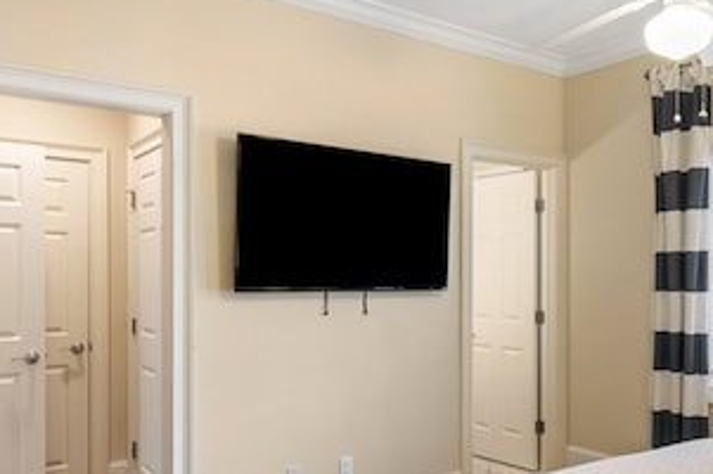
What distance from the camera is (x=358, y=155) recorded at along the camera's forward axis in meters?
3.60

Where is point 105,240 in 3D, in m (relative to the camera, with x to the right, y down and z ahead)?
(-1.50, 0.04, 4.54)

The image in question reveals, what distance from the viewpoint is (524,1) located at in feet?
11.6

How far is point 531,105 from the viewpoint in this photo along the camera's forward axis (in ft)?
14.3

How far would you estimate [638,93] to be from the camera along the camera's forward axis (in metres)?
4.02

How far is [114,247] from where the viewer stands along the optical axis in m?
4.56

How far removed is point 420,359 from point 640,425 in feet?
4.49

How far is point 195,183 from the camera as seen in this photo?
3263 mm

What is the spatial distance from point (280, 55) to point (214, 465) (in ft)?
6.40

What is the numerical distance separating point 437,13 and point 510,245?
1.68 meters

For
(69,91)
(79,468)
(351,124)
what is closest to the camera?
(69,91)

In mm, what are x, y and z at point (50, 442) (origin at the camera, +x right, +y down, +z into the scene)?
(-1772, 1227, 4311)

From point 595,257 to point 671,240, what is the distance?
640mm

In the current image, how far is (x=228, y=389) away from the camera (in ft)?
10.8

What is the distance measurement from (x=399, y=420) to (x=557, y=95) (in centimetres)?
231

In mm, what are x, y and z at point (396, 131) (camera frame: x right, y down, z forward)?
(239, -556, 3833)

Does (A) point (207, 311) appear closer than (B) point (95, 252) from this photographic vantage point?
Yes

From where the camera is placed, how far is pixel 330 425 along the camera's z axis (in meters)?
3.55

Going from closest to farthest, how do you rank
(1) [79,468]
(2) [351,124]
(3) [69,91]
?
(3) [69,91], (2) [351,124], (1) [79,468]

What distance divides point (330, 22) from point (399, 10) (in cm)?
38

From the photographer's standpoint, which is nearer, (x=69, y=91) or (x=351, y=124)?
(x=69, y=91)

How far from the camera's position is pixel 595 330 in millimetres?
4186

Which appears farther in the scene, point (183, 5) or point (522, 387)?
point (522, 387)
